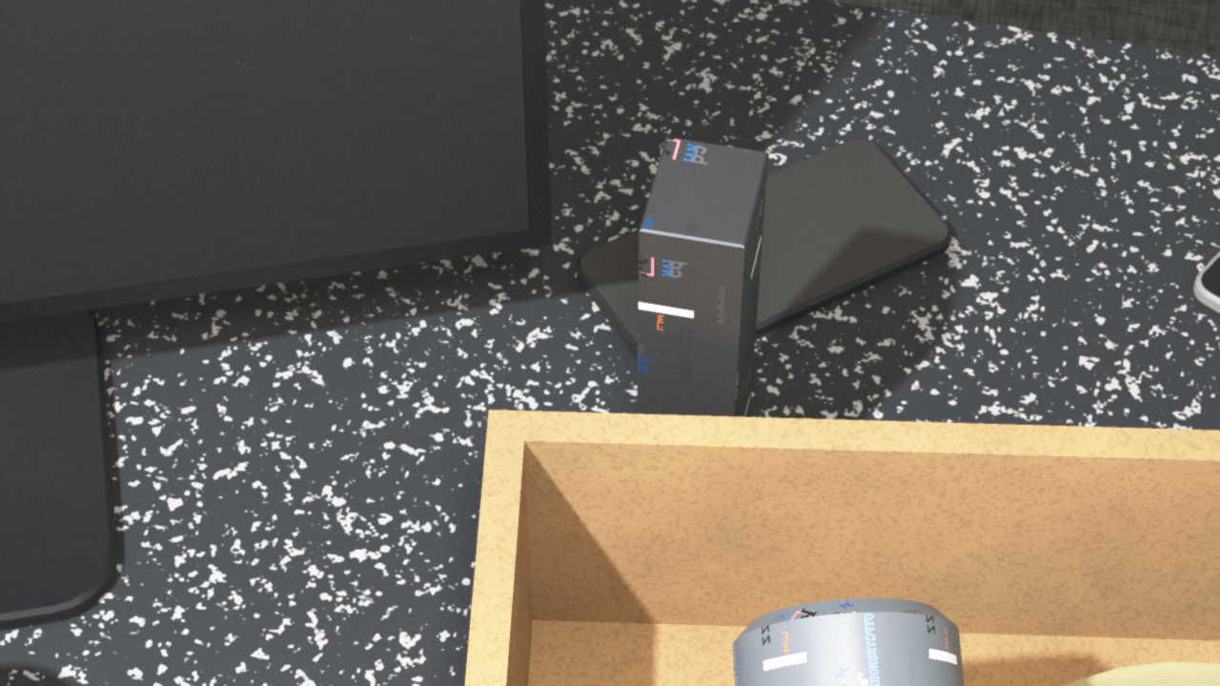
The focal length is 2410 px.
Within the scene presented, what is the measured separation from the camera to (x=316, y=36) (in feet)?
2.812

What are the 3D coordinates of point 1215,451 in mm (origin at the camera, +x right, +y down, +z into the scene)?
(217, 39, 864)

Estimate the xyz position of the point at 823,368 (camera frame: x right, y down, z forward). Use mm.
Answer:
(92, 11, 1043)

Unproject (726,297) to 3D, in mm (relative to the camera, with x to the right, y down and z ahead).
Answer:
(41, -16, 855)

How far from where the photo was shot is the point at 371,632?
95.7 centimetres

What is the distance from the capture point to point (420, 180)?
3.027 feet

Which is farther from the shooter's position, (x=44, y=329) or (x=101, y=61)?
(x=44, y=329)

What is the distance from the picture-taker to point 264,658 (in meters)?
0.949

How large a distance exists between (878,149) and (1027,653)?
273 mm

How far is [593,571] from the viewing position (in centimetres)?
92.9

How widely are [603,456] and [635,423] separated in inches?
0.65

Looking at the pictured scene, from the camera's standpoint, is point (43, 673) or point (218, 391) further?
point (218, 391)

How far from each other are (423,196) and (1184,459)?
0.301 m

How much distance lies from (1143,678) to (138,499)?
1.347ft

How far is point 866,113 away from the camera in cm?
114.2

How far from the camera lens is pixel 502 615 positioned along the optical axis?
820 millimetres

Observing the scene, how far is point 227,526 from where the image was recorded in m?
0.990

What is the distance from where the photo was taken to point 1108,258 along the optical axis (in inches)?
42.66

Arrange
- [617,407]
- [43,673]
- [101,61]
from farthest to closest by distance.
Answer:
1. [617,407]
2. [43,673]
3. [101,61]

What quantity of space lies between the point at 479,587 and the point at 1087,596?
0.825 feet

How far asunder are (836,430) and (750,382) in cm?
9.0

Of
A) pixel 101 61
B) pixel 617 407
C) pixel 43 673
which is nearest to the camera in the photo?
pixel 101 61
